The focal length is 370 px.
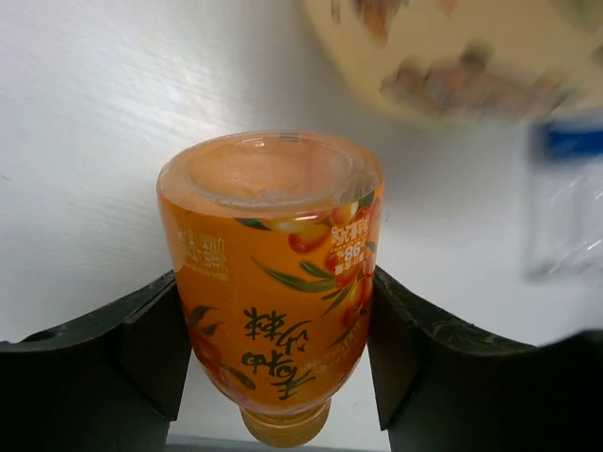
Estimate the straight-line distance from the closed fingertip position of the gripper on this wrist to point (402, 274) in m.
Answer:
0.171

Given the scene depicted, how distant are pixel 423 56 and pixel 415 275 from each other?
181 mm

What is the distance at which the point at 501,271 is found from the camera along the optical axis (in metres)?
0.323

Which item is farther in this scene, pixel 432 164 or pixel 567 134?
pixel 567 134

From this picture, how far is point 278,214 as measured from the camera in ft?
0.269

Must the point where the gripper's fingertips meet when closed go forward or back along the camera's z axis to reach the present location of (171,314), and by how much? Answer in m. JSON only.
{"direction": "back", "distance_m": 0.040}

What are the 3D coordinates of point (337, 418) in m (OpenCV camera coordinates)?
(0.034, 0.148, 0.288)

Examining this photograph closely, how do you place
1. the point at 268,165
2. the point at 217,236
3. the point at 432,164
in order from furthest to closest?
1. the point at 432,164
2. the point at 268,165
3. the point at 217,236

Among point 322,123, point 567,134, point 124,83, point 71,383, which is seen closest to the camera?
point 71,383

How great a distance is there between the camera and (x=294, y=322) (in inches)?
3.71

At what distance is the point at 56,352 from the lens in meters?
0.057

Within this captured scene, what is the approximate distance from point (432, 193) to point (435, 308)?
217mm

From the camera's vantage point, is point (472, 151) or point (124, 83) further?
point (472, 151)

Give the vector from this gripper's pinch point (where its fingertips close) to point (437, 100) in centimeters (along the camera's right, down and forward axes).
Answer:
(7.6, -8.0, 3.1)

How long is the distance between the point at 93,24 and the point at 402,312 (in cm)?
23.3

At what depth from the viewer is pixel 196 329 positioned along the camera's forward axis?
0.107 m

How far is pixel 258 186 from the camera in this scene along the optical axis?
0.114m

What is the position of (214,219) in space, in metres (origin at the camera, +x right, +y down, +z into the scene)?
(-0.018, -0.002, 0.082)

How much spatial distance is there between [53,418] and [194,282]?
1.67 inches

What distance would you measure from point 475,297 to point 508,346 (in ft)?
0.905

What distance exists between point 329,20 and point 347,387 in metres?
0.256

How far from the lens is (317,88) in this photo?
10.08 inches

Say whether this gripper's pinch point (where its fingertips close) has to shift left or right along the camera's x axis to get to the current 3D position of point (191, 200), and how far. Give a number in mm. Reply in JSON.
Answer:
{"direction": "left", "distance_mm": 20}

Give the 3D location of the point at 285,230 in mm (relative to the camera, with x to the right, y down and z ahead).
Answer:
(-2, 0, 81)

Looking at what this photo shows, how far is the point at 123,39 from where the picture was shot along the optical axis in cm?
21.8

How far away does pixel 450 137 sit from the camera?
0.292 m
